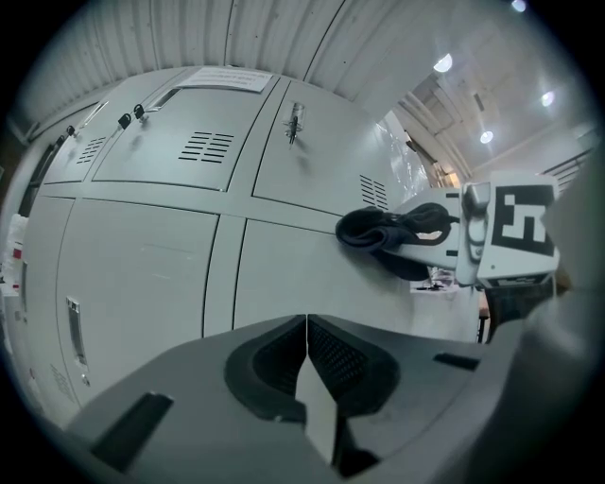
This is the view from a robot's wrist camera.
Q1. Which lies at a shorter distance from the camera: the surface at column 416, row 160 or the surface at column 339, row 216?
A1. the surface at column 339, row 216

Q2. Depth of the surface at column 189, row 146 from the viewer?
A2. 14.9cm

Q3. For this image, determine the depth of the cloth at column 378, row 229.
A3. 14.4cm

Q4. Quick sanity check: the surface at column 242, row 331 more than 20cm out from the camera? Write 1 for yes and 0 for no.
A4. 0

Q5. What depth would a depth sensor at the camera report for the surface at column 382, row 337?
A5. 6.3cm

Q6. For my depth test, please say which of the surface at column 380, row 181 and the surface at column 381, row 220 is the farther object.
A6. the surface at column 380, row 181

